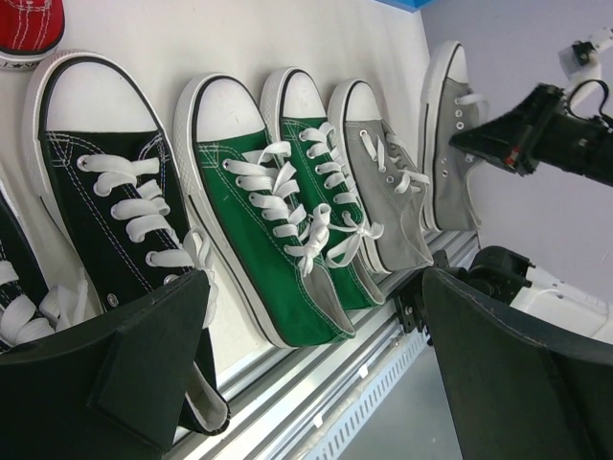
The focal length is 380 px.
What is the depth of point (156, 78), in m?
0.298
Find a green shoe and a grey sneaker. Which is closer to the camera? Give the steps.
Green shoe: at (292, 109), depth ≈ 36.1 cm
Grey sneaker: at (393, 187), depth ≈ 45.8 cm
Comparison: 36.1 < 45.8
Closer: green shoe
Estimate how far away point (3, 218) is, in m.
0.187
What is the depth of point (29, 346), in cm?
7.6
